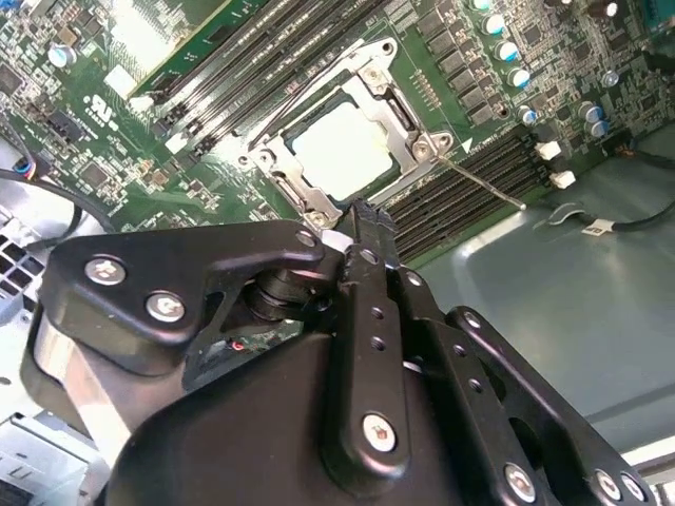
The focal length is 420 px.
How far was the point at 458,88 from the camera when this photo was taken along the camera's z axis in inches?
7.98

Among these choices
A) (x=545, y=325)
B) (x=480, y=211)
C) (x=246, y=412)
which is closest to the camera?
(x=246, y=412)

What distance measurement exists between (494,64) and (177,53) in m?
0.146

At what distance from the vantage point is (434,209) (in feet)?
0.798

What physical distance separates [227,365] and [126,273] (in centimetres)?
26.9

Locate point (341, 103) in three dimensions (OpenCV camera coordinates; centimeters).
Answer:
(0.3, -7.3, 20.6)

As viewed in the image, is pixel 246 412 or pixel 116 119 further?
pixel 116 119

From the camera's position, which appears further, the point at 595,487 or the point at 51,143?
the point at 51,143

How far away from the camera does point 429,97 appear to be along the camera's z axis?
0.211 metres

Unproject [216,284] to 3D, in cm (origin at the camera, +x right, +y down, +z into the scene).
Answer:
(-2.5, 0.7, 8.8)

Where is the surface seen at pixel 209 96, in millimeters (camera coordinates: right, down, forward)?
(-63, -78, 209)

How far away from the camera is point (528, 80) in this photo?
20.6cm

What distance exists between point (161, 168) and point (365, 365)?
0.654ft

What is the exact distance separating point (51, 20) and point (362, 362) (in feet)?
0.728

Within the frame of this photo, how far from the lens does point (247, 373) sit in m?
0.070

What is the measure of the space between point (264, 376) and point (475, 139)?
19.3 centimetres

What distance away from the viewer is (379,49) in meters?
0.198

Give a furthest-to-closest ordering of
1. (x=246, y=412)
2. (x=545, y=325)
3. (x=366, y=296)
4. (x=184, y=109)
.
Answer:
(x=184, y=109) → (x=545, y=325) → (x=366, y=296) → (x=246, y=412)

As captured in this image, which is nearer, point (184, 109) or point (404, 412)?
point (404, 412)

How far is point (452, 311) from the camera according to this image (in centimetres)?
11.9

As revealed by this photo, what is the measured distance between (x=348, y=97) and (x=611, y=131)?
14.1cm

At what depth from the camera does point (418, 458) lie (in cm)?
6.9

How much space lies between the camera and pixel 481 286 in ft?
0.746
